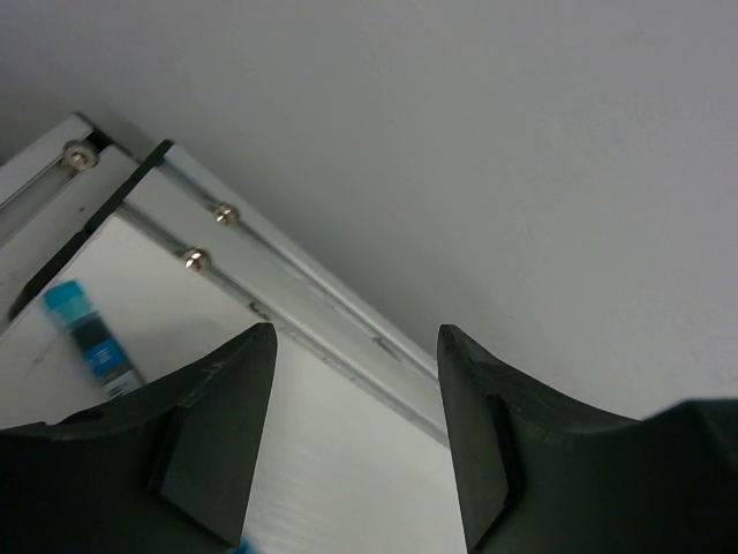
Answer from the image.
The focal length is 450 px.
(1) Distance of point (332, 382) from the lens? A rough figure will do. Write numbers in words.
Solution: one hundred eighty-eight millimetres
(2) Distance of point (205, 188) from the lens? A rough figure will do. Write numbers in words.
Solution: one hundred ninety-nine millimetres
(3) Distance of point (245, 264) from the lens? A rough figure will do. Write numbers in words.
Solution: two hundred one millimetres
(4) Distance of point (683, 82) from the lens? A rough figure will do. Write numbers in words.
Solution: one hundred sixty-three millimetres
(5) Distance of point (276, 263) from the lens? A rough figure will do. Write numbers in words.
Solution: two hundred seventeen millimetres
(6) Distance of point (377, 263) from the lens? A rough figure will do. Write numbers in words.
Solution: two hundred sixty-one millimetres
